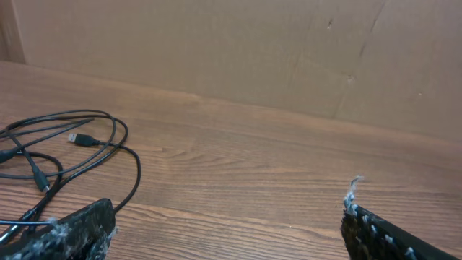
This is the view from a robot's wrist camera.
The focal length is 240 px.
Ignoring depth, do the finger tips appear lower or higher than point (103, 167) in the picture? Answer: lower
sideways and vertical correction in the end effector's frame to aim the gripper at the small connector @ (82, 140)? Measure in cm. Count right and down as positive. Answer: [-23.2, 10.1]
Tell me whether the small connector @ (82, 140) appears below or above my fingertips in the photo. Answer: above
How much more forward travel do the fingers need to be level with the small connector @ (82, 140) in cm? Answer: 24.7
